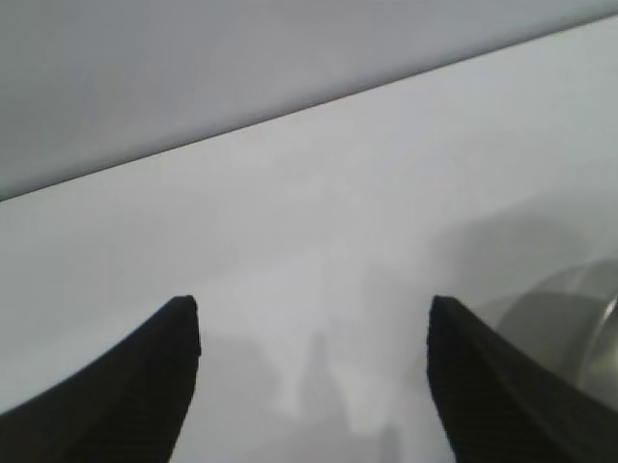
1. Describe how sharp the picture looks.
Soft and slightly blurry
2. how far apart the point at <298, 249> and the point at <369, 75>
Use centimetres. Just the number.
14.6
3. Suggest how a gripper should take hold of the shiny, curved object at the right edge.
Gently, by its rim
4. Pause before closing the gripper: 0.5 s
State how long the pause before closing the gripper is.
The pause before closing the gripper is 0.5 s.
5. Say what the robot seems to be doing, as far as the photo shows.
Unclear; hovering over a pale surface
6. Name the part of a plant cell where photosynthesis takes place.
The chloroplast
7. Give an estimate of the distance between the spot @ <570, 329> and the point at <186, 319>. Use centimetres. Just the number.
27.0
